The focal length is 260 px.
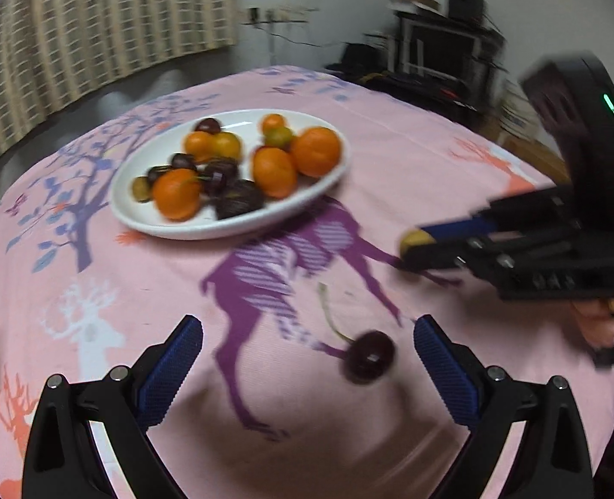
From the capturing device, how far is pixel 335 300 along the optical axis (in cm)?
17.3

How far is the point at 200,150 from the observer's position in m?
0.266

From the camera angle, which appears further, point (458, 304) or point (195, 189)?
point (195, 189)

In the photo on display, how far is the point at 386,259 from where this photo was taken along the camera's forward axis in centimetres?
19.5

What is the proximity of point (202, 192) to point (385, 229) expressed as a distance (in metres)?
0.161

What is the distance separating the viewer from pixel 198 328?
108 mm

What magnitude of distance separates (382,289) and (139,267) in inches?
7.51

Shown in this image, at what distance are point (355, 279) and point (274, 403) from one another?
0.325 ft

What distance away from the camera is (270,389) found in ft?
0.435

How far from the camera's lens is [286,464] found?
10.2cm

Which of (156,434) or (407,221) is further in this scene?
(407,221)

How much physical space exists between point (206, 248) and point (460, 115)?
1.064 meters

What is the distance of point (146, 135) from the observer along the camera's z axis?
0.369 m

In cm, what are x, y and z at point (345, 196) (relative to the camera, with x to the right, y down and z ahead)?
(3.6, -5.0, 24.5)

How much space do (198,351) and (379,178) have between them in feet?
0.773

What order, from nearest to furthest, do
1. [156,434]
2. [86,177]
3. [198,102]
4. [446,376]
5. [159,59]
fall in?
[446,376] < [156,434] < [86,177] < [198,102] < [159,59]

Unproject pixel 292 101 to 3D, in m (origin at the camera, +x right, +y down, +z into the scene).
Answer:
(-0.027, -0.279, 0.441)

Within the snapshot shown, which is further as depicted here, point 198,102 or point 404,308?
point 198,102

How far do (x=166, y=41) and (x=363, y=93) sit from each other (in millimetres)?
835

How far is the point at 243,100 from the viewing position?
461 millimetres

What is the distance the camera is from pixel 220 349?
148mm

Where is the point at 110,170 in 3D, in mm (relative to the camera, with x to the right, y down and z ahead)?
(-297, -117, 304)

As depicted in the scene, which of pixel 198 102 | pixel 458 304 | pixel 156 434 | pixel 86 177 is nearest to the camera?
pixel 156 434
